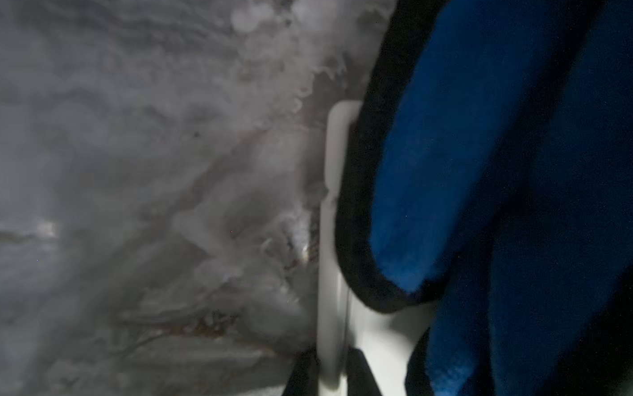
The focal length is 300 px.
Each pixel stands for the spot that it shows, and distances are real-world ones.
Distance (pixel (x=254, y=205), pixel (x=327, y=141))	2.0 cm
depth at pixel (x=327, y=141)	6.1 cm
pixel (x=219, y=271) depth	6.6 cm
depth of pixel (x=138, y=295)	6.3 cm
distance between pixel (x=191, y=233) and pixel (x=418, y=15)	6.0 cm
